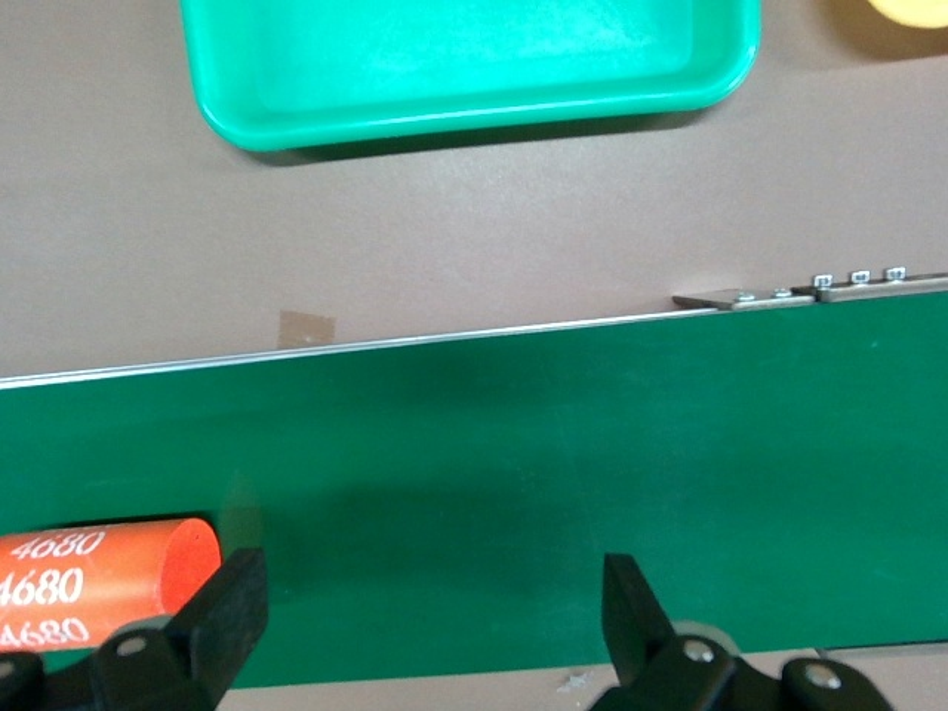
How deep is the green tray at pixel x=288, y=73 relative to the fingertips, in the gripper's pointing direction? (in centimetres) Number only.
13.7
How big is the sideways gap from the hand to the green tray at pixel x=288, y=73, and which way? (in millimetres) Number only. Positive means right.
-81
